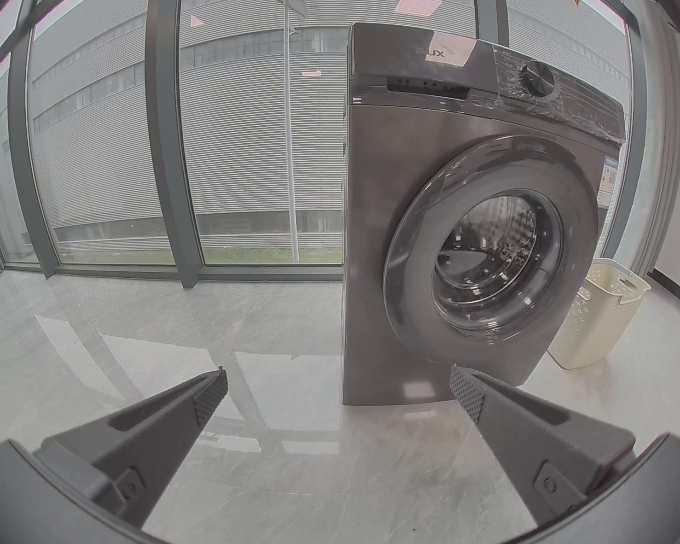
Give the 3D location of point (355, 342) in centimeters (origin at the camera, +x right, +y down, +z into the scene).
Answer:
(3.2, 14.8, 49.4)

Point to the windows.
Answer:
(241, 130)

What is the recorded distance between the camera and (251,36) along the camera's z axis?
69.2 centimetres

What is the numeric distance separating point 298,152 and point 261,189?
0.813 feet

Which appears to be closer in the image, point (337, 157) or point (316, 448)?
point (316, 448)

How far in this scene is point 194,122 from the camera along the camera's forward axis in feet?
2.859

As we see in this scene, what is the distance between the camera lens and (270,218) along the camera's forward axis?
3.712 feet

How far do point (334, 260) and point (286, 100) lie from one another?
2.660 ft

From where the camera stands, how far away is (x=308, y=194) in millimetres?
1080

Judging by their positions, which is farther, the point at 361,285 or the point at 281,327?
the point at 281,327

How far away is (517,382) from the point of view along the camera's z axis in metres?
0.623

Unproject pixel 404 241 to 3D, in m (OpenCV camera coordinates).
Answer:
(0.093, -0.044, 0.339)

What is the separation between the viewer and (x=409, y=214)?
0.321 metres

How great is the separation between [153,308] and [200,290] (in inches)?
10.02

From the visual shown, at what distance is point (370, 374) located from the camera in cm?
55.1

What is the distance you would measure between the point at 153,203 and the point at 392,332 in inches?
52.17

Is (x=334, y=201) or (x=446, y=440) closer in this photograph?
(x=446, y=440)

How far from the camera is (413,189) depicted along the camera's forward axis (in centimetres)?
33.9
